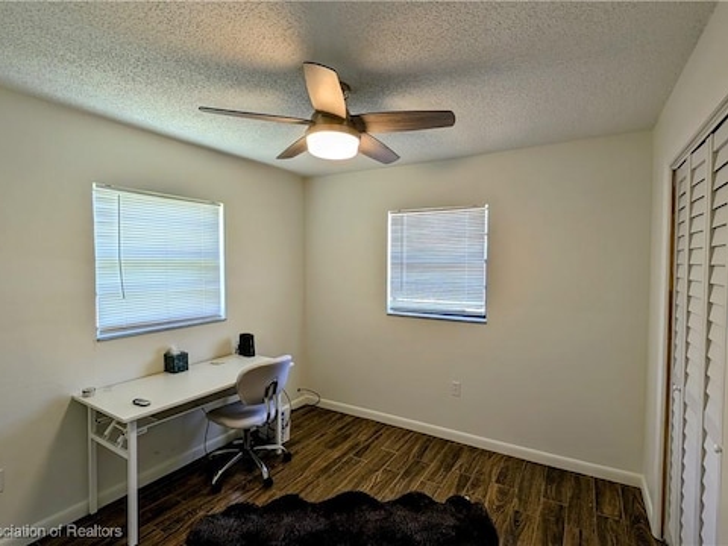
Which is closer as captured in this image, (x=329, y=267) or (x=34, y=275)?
(x=34, y=275)

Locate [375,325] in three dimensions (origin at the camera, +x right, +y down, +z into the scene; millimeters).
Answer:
(120, 493, 3465)

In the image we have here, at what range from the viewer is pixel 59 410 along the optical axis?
2179 mm

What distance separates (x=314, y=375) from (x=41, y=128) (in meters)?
2.84

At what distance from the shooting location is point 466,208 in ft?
9.70

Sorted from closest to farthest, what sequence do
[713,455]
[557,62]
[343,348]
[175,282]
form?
[713,455] → [557,62] → [175,282] → [343,348]

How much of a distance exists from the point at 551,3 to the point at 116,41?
1617 mm

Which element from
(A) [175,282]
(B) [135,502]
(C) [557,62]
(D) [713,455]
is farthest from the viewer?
(A) [175,282]

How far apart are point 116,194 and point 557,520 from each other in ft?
10.9

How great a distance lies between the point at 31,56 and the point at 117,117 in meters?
0.67

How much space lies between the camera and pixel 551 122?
218cm

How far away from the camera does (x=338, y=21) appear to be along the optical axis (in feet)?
4.32

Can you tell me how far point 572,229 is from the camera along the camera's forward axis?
2.53 metres

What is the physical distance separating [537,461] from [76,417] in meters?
3.07

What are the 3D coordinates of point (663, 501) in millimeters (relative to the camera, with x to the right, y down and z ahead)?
(1621, 1232, 1907)

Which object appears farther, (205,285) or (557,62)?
(205,285)

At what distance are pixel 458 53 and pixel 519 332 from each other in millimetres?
2020

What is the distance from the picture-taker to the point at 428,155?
115 inches

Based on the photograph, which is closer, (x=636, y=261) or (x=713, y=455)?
(x=713, y=455)

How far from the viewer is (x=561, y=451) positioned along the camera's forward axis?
2635 millimetres

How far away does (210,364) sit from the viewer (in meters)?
2.89

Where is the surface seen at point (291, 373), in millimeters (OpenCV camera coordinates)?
(-711, 1019, 3763)

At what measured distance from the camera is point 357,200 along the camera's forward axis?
11.5ft
